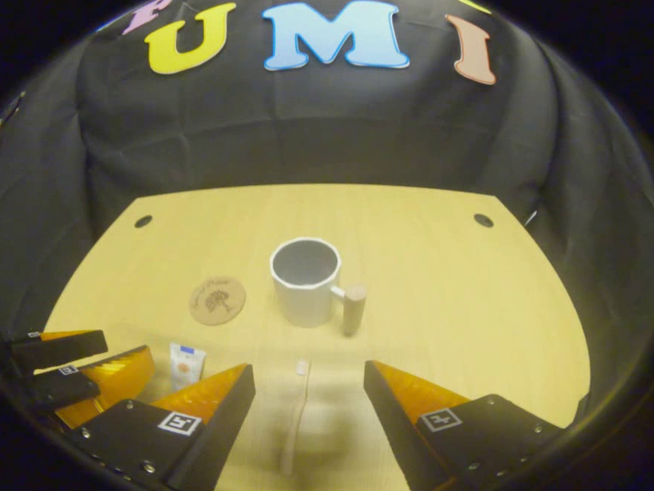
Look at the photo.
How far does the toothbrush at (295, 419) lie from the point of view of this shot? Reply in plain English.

The camera sees the toothbrush at (295, 419) at a depth of 19.6 cm.

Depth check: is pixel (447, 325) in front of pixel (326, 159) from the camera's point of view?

yes

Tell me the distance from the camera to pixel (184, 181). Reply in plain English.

The photo places pixel (184, 181) at a depth of 70.0 cm.

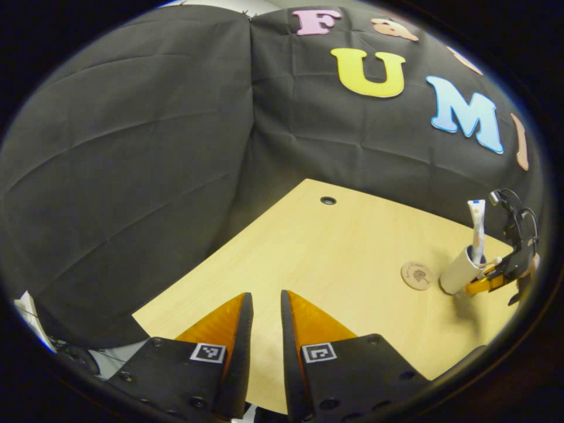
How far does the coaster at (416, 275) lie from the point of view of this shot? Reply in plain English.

The camera sees the coaster at (416, 275) at a depth of 33.2 cm.

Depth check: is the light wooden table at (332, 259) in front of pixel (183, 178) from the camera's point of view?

yes

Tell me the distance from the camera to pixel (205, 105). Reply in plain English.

The photo places pixel (205, 105) at a depth of 69.1 cm.

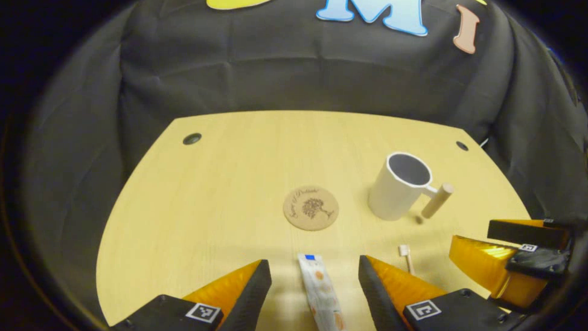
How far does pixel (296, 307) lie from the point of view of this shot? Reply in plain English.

The camera sees pixel (296, 307) at a depth of 19.8 cm.

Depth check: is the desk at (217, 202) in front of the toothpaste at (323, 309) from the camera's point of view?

no

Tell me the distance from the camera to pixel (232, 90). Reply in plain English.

The photo places pixel (232, 90) at a depth of 65.7 cm.

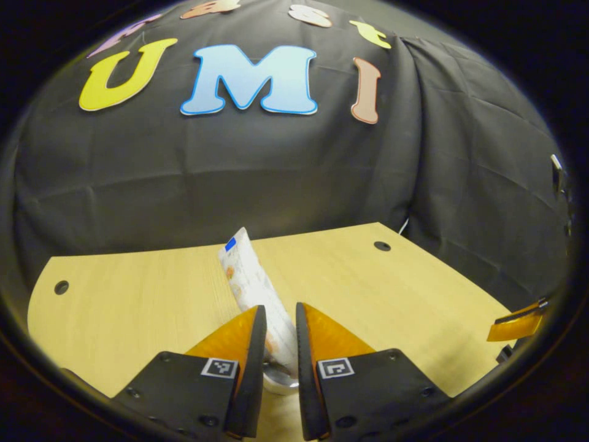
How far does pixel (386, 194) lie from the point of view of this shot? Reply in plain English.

The camera sees pixel (386, 194) at a depth of 89.6 cm.

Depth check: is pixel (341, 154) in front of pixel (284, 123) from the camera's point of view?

no

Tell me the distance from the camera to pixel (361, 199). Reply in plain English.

The photo places pixel (361, 199) at a depth of 83.2 cm.

